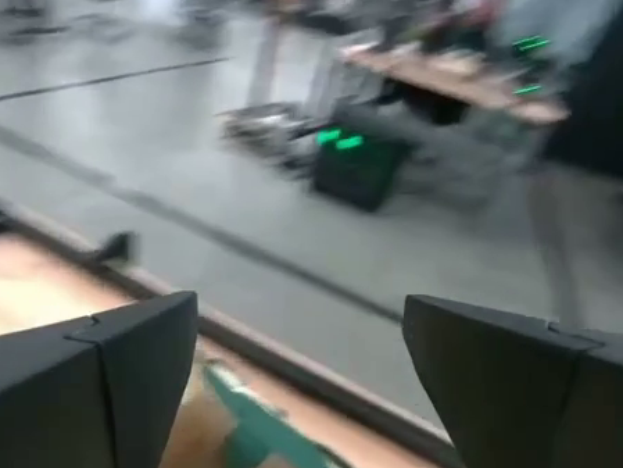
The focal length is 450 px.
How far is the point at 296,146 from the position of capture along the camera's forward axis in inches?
133.44

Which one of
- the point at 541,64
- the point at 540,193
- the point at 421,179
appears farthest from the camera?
the point at 540,193

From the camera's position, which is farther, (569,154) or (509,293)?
(569,154)

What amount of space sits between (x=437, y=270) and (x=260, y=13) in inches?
213.16

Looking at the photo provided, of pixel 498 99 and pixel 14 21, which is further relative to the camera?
pixel 14 21

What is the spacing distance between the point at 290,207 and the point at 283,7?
54.34 inches

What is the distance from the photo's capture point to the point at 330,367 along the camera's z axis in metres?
1.67

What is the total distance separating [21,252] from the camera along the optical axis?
0.50 meters

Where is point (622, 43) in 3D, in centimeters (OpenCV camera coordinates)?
(259.7, -160.2, 410.3)

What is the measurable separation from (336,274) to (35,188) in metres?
1.51

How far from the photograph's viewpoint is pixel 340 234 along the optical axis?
2.49 meters

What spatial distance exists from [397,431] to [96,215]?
1936 mm

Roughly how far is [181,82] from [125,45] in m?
1.14

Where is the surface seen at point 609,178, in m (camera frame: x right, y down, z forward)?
(2.835, -0.531, 4.646)

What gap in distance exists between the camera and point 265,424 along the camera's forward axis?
0.857ft

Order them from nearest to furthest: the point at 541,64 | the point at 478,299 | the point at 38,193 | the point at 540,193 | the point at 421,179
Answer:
the point at 38,193, the point at 478,299, the point at 541,64, the point at 421,179, the point at 540,193

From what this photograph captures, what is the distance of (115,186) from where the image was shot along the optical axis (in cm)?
227.8

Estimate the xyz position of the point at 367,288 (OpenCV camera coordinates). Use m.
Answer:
(0.250, 0.251, 2.137)

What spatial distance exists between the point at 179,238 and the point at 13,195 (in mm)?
806

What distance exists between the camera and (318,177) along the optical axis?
2834 mm

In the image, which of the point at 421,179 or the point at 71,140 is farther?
the point at 421,179

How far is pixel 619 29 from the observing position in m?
4.06

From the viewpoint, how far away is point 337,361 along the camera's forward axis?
1.70 m
